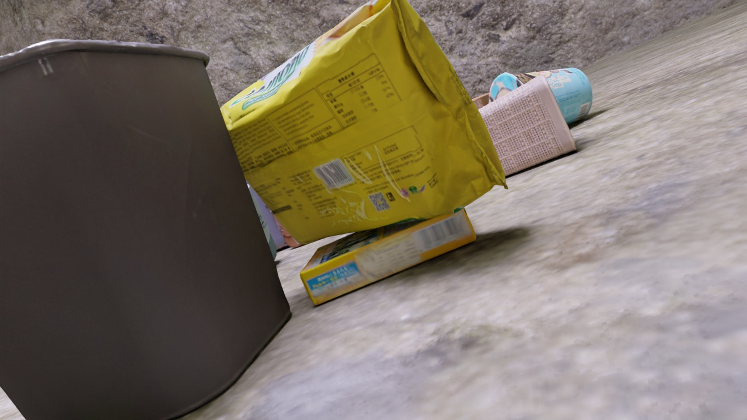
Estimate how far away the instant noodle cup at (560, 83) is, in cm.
79.3
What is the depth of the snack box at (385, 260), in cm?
45.2
